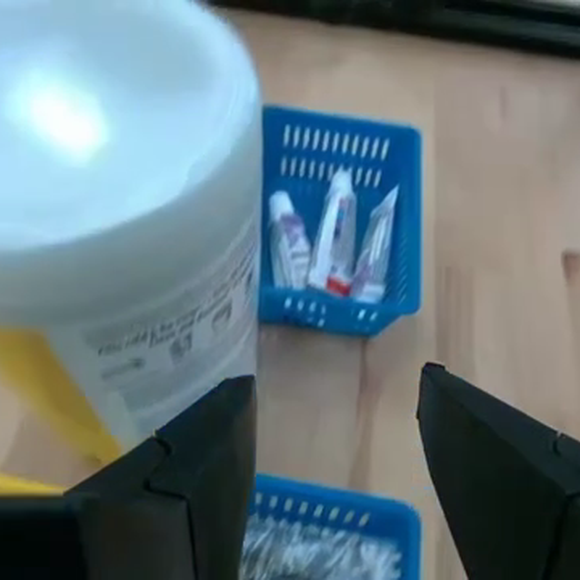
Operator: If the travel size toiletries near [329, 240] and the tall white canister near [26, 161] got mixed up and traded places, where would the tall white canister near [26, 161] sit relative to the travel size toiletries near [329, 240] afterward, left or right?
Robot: right
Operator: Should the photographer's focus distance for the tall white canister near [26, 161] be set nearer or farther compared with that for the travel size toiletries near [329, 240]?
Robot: nearer
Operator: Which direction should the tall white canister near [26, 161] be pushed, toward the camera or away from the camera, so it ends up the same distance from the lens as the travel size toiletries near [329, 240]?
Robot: away from the camera
